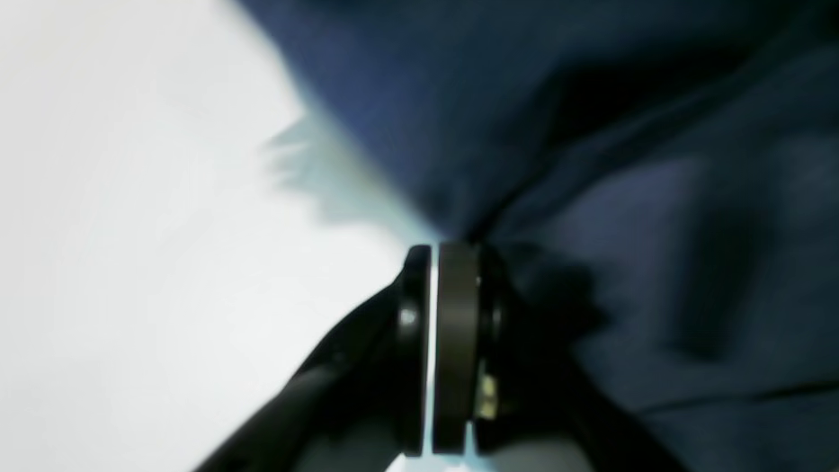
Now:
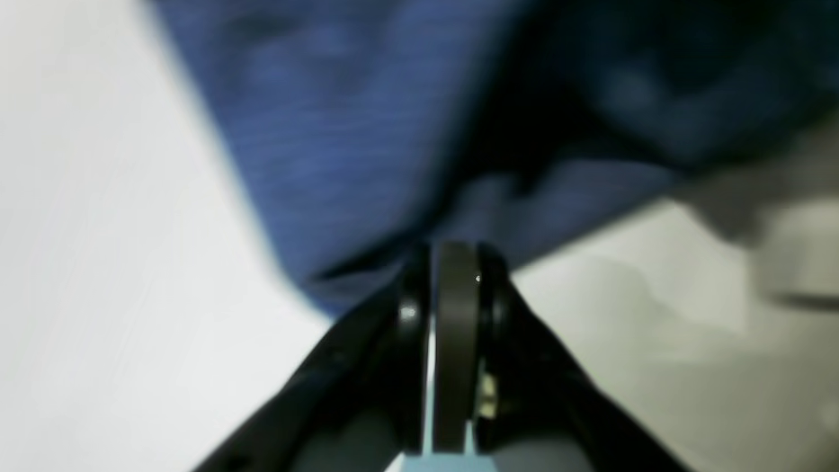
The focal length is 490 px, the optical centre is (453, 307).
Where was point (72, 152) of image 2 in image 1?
[238, 169]
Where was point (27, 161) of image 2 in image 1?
[193, 175]
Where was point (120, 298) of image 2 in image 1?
[286, 320]
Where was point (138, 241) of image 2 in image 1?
[305, 265]
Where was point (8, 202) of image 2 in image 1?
[174, 216]
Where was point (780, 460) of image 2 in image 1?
out of view
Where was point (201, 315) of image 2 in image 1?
hidden
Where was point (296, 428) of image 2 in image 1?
on the gripper
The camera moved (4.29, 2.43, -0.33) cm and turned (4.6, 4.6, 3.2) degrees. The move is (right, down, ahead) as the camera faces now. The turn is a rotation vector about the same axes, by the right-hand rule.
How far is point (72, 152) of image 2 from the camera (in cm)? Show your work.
Match in image 1: (238, 169)
Lens distortion: small
Corrected for the turn = (238, 169) rotated by (-4.6, -4.6, -3.2) degrees = (187, 219)
Parallax in x = 187 - 72 = 115 px
Pixels from centre = 187 - 453 = -266 px
Depth = (focal length * move right - pixels from centre * move ahead) / parallax = (490 * 4.29 - (-266) * (-0.33)) / 115 = (2102.1 - 87.78) / 115 = 2014.32 / 115 = 17.5 cm
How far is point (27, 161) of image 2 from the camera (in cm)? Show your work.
Match in image 1: (193, 175)
Lens distortion: small
Corrected for the turn = (193, 175) rotated by (-4.6, -4.6, -3.2) degrees = (139, 227)
Parallax in x = 139 - 27 = 112 px
Pixels from centre = 139 - 453 = -314 px
Depth = (focal length * move right - pixels from centre * move ahead) / parallax = (490 * 4.29 - (-314) * (-0.33)) / 112 = (2102.1 - 103.62) / 112 = 1998.48 / 112 = 17.8 cm
